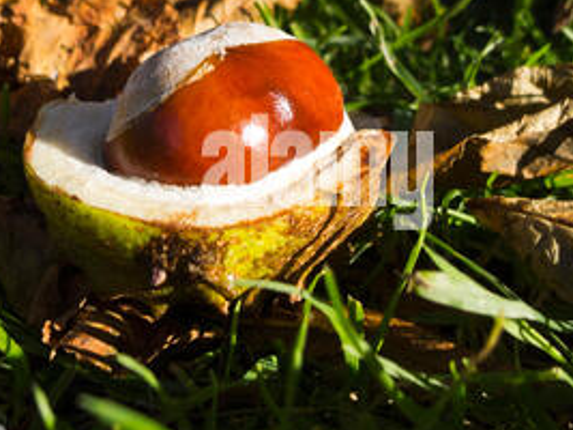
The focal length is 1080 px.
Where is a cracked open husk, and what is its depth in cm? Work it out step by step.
Position in the image: (196, 216)
Endpoints: (37, 203), (363, 220)
Apparent span = √((363 − 37)² + (220 − 203)²) = 326 px
Actual span ≈ 4.6 cm
Distance from the camera = focal length × actual span / apparent span = 1080 × 4.6 / 326 = 15.2 cm
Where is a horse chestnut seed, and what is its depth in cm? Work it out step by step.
Position in the image: (230, 117)
Endpoints: (104, 158), (333, 80)
Apparent span = √((333 − 104)² + (158 − 80)²) = 242 px
Actual span ≈ 3.5 cm
Distance from the camera = focal length × actual span / apparent span = 1080 × 3.5 / 242 = 15.6 cm
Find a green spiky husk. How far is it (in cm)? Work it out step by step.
Position in the image: (177, 246)
Endpoints: (52, 235), (305, 252)
Apparent span = √((305 − 52)² + (252 − 235)²) = 254 px
Actual span ≈ 3.6 cm
Distance from the camera = focal length × actual span / apparent span = 1080 × 3.6 / 254 = 15.3 cm
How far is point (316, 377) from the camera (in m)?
0.154
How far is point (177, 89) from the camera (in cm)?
15.4
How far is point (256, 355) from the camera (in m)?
0.158
